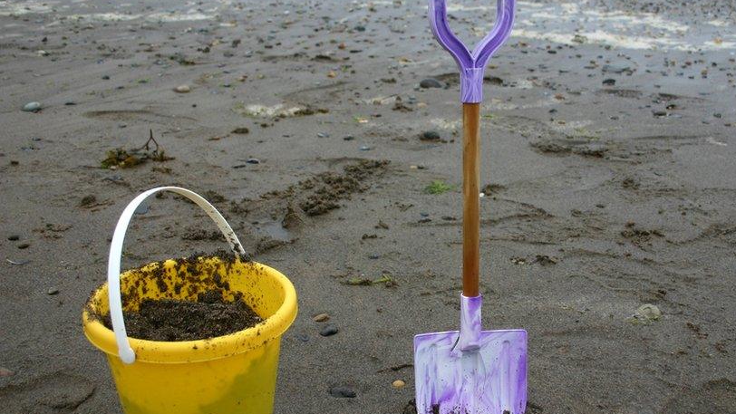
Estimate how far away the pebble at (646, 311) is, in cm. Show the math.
Edges: (634, 314), (662, 314)
Physical span ≈ 10.5 cm
Span in pixels = 662 - 634 = 28 px
Focal length ≈ 770 px
Depth = focal length · physical span / span in pixels = 770 · 10.5 / 28 = 288.8 cm
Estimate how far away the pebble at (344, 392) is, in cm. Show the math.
Edges: (328, 391), (356, 393)
Physical span ≈ 8.8 cm
Span in pixels = √((356 - 328)² + (393 - 391)²) = 28 px
Depth = focal length · physical span / span in pixels = 770 · 8.8 / 28 = 242.0 cm
